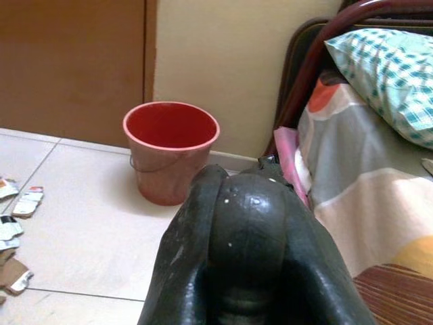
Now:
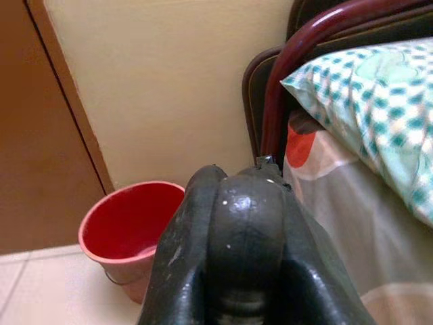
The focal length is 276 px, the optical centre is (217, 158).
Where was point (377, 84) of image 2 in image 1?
[398, 49]
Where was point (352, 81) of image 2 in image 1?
[382, 46]
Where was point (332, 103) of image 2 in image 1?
[361, 60]
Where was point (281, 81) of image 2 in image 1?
[325, 41]
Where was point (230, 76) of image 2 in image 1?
[282, 31]
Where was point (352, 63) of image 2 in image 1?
[385, 35]
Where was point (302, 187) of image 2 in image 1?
[315, 126]
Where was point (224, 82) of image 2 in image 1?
[276, 35]
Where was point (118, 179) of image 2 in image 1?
[160, 93]
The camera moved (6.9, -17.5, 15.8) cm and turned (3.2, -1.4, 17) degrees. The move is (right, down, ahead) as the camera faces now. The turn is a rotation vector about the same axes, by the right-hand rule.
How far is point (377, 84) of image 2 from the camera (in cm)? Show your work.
Match in image 1: (398, 49)
Lens distortion: small
With the camera's turn undone = (398, 49) rotated by (-3.2, 1.4, -17) degrees = (366, 17)
Disparity in y = 17 − 84 = -67 px
Pixels from centre = 17 − 158 = -141 px
Depth = (focal length × move down − pixels from centre × move ahead) / disparity = (276 × (-17.5) − (-141) × 15.8) / (-67) = (-4830 − (-2227.8)) / (-67) = -2602.2 / (-67) = 38.8 cm
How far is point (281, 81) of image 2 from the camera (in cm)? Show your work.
Match in image 1: (325, 41)
Lens distortion: small
With the camera's turn undone = (325, 41) rotated by (-3.2, 1.4, -17) degrees = (294, 31)
Disparity in y = 31 − 81 = -50 px
Pixels from centre = 31 − 158 = -127 px
Depth = (focal length × move down − pixels from centre × move ahead) / disparity = (276 × (-17.5) − (-127) × 15.8) / (-50) = (-4830 − (-2006.6)) / (-50) = -2823.4 / (-50) = 56.5 cm
